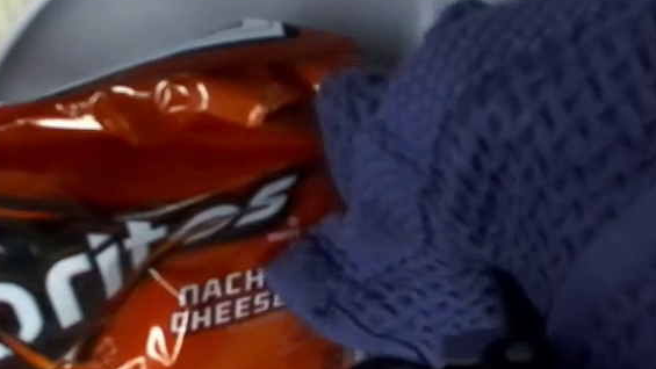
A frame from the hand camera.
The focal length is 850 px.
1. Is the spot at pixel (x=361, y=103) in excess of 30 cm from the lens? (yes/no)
no
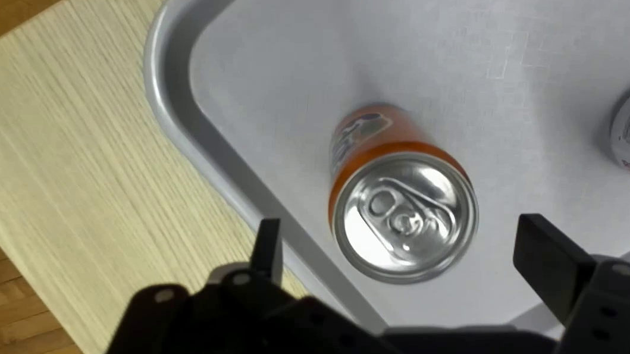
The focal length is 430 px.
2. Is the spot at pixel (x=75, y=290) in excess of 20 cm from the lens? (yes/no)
yes
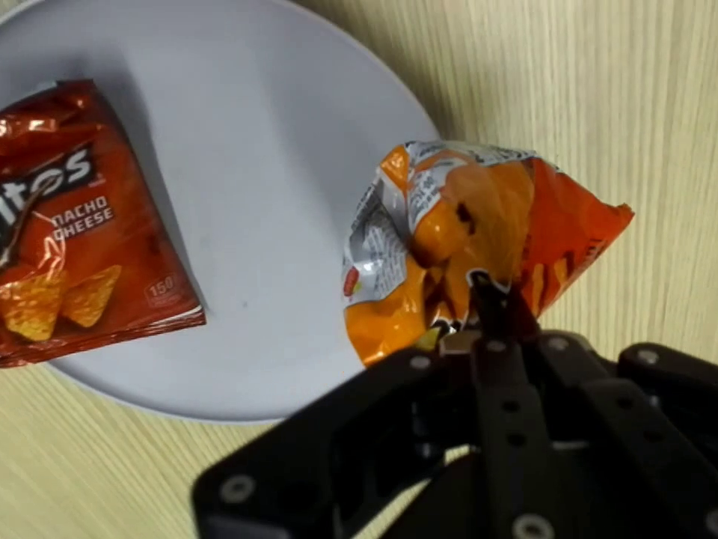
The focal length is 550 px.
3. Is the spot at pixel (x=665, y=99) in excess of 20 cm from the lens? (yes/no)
yes
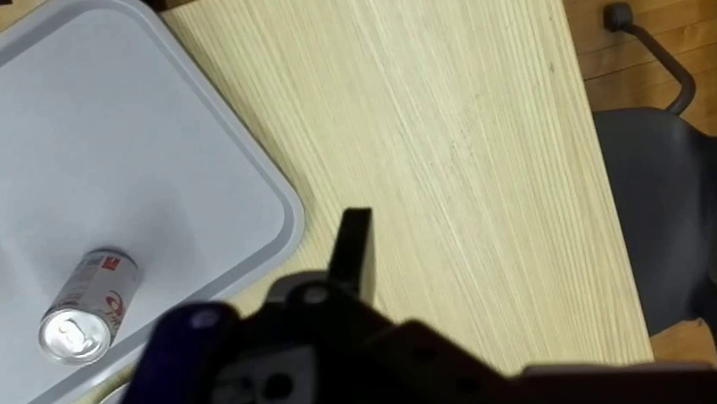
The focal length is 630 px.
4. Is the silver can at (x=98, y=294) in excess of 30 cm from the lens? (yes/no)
yes
